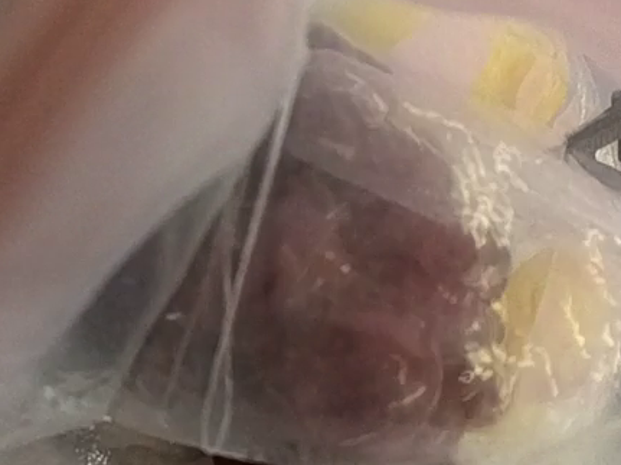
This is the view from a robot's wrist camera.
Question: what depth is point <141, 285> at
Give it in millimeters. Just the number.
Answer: 107

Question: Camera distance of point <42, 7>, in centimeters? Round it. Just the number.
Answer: 10

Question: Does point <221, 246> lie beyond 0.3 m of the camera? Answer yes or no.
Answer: no

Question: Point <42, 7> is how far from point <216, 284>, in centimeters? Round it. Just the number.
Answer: 8

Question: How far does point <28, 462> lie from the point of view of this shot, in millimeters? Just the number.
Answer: 82

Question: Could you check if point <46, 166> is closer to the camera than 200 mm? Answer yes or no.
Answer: yes

